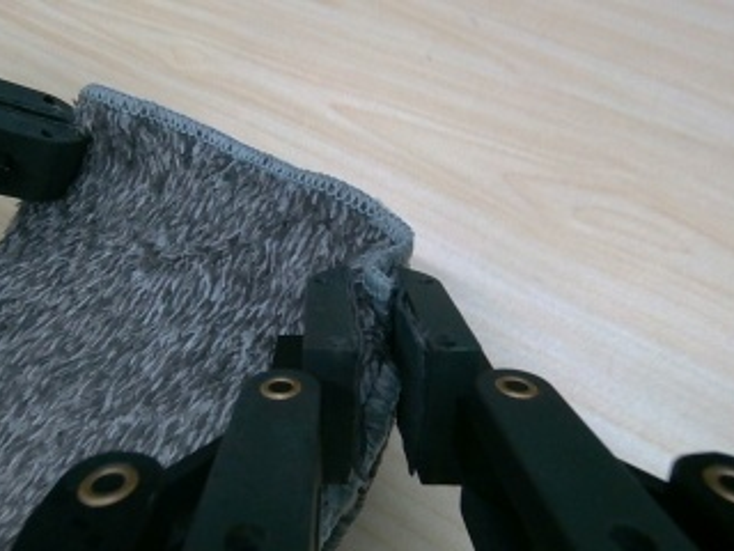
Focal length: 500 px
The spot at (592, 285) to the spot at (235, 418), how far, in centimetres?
About 13.7 centimetres apart.
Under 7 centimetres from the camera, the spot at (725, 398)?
Nope.
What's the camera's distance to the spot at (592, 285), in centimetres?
The depth is 16.5 centimetres.
